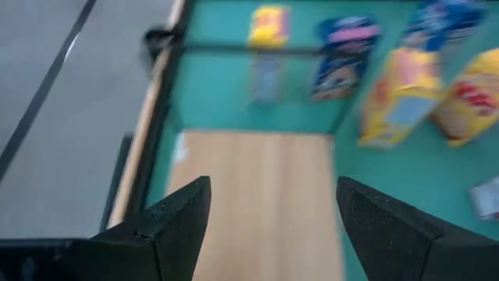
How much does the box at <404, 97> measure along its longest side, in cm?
13.3 cm

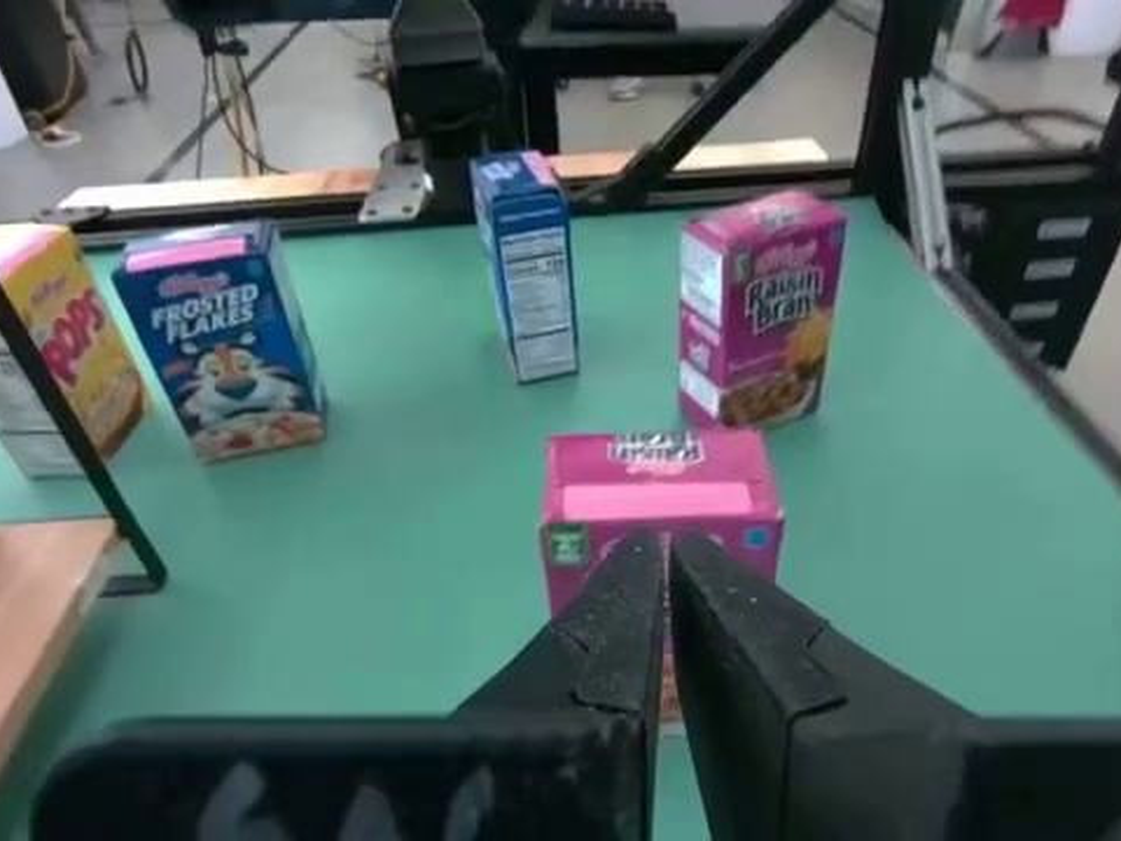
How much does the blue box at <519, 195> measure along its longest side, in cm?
13.3 cm

